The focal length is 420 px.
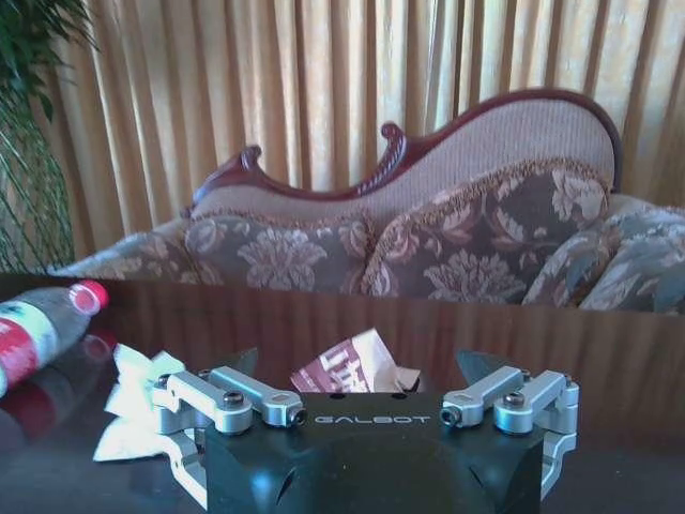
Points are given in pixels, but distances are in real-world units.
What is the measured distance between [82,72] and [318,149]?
1.369m

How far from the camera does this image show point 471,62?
193.7cm

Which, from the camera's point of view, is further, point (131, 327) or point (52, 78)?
point (52, 78)

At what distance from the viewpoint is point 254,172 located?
5.677ft

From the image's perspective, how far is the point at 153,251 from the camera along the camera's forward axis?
146.9cm

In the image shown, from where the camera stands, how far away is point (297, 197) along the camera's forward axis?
1705mm

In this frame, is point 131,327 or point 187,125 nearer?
point 131,327

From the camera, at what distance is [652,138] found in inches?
74.66

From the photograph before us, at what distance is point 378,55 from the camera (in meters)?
1.977

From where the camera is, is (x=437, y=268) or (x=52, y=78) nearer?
(x=437, y=268)

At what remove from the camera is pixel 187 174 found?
7.872 ft

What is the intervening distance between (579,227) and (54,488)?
4.448 feet

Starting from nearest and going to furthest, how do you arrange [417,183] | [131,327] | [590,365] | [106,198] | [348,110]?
[590,365]
[131,327]
[417,183]
[348,110]
[106,198]

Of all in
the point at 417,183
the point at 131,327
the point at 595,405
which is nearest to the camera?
the point at 595,405

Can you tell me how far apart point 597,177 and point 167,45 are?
2.080 metres

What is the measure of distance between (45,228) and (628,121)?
2714mm

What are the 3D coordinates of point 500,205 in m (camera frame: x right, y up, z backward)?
(0.506, 0.171, -1.308)

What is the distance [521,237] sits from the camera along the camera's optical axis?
4.253 feet

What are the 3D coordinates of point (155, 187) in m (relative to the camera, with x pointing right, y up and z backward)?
(-1.056, 0.416, -2.410)

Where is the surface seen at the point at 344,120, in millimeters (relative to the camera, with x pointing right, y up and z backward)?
(28, 703, -2111)

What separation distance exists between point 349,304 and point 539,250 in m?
1.002

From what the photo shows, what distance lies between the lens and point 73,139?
2395mm

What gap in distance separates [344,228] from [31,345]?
3.912ft
